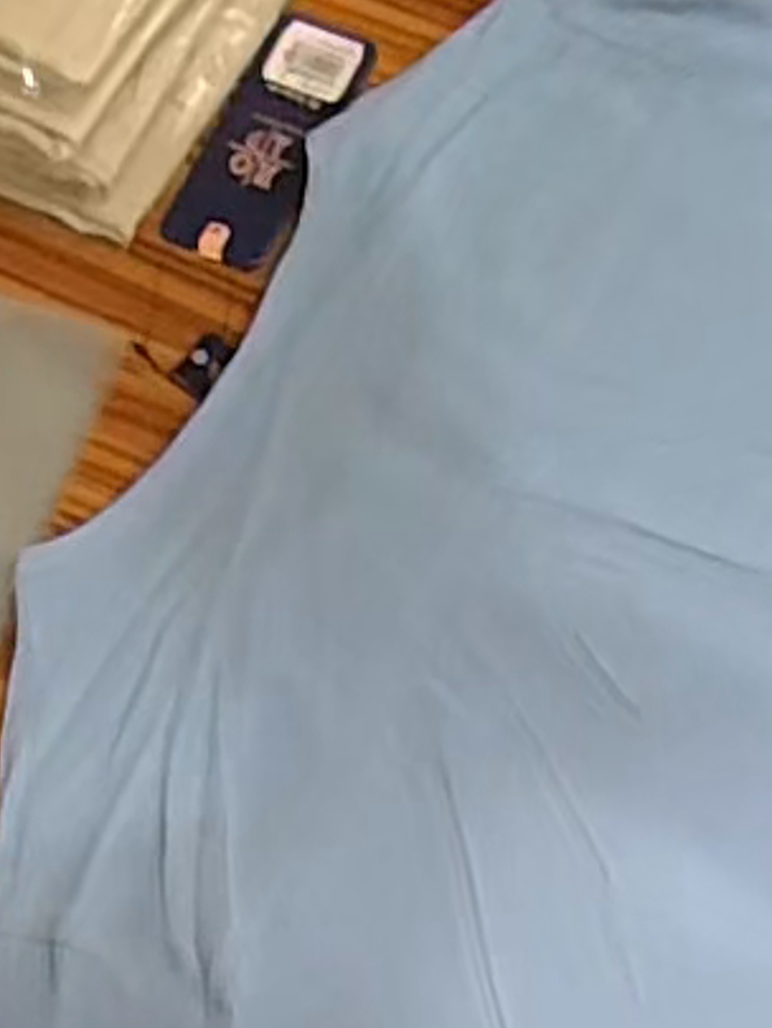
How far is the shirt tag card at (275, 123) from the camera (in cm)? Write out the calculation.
Endpoints: (327, 24), (208, 259)
True size ≈ 10.6 cm
Size in pixels = √((327 − 208)² + (259 − 24)²) = 263 px
Focal length ≈ 1440 px
Distance = focal length × true size / size in pixels = 1440 × 10.6 / 263 = 58.0 cm
